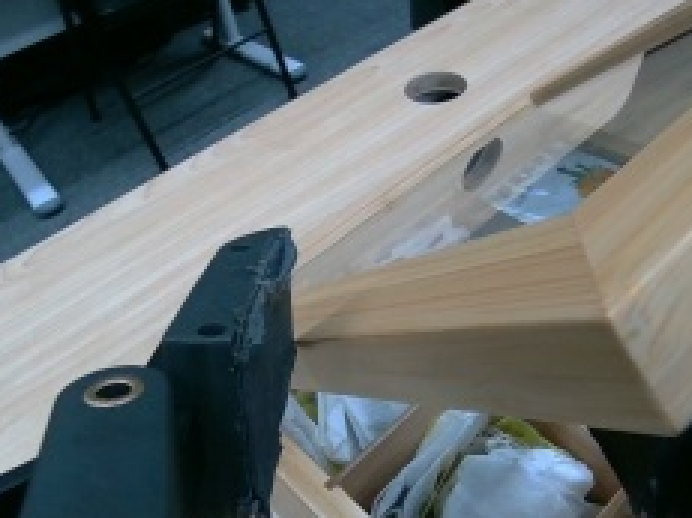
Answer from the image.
- Work out how much farther the spot at pixel (157, 253) lies from the camera than the spot at pixel (483, 462) does. Roughly is fine.
- Around 22 centimetres.
- Work out how much farther the spot at pixel (157, 282) lies from the camera than the spot at pixel (546, 453) does. Roughly is fine.
- Around 20 centimetres.
- Work out how much farther the spot at pixel (579, 477) lies from the camera than the spot at pixel (139, 516) does. Roughly is fine.
- Around 15 centimetres.
